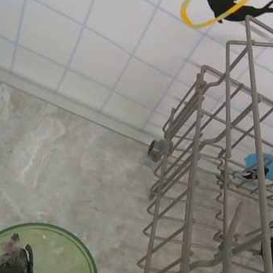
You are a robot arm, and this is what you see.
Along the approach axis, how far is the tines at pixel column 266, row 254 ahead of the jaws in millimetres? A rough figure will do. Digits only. 64
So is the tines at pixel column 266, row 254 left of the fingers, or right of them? right
